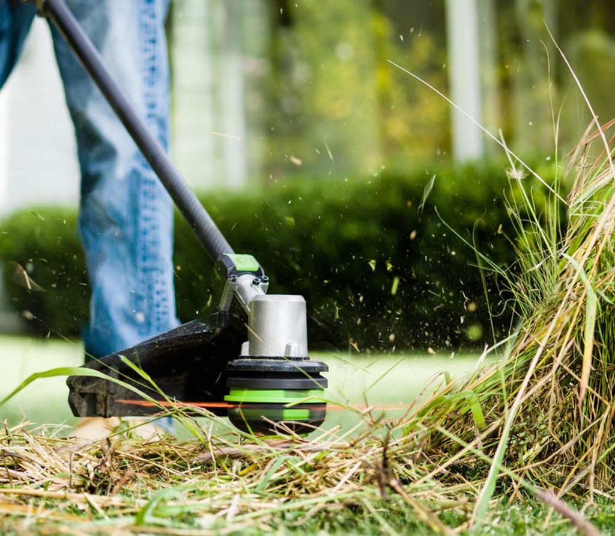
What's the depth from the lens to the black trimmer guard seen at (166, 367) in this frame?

58.7 inches.

